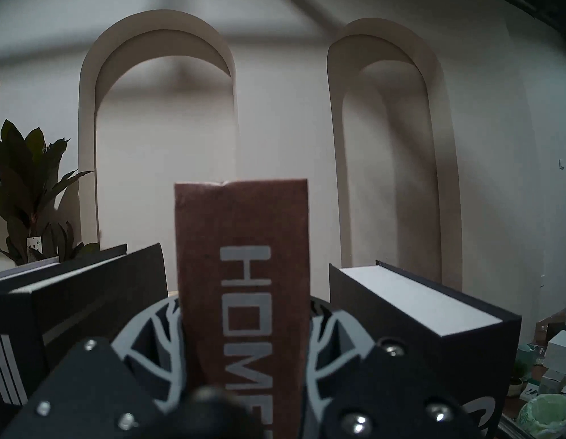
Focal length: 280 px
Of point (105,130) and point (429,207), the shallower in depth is point (105,130).
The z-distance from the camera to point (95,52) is 1.2 m.
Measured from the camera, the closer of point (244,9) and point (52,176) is point (52,176).
